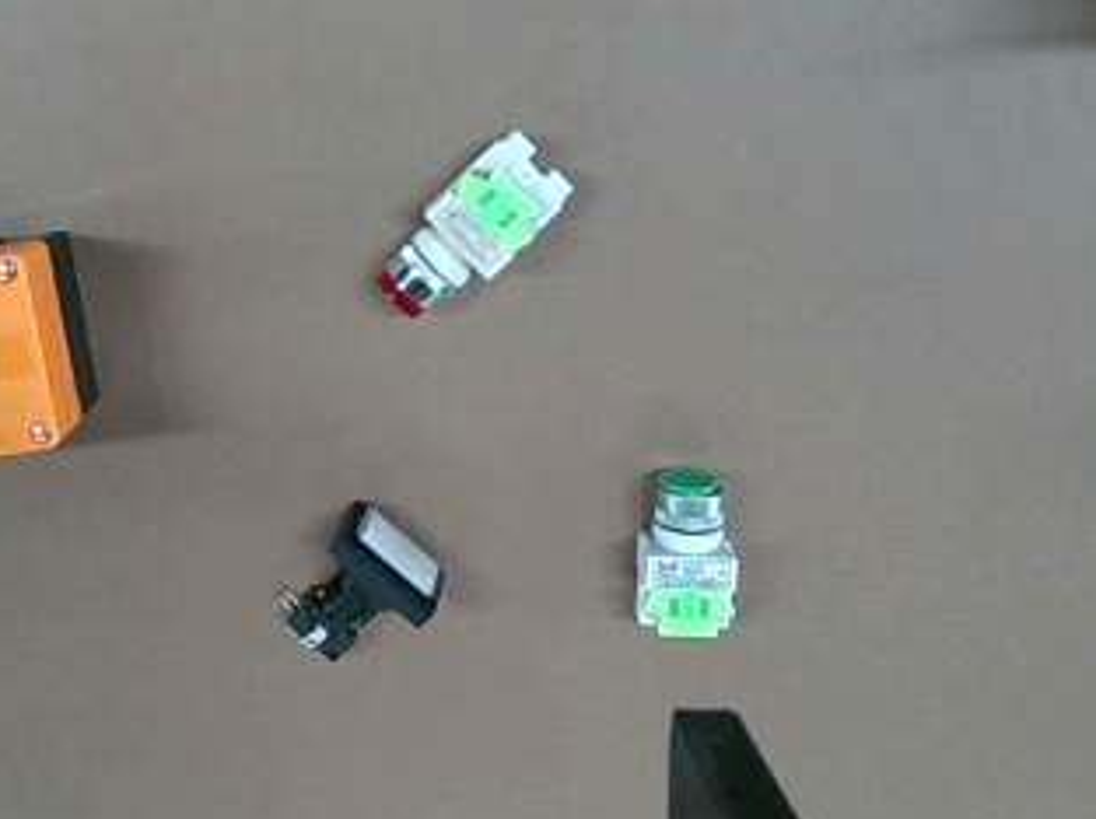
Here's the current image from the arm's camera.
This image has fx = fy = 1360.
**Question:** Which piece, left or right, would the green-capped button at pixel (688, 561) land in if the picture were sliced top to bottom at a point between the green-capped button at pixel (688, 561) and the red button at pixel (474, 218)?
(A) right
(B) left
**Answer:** A

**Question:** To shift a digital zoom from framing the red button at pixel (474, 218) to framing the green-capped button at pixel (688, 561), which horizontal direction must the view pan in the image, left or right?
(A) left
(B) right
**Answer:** B

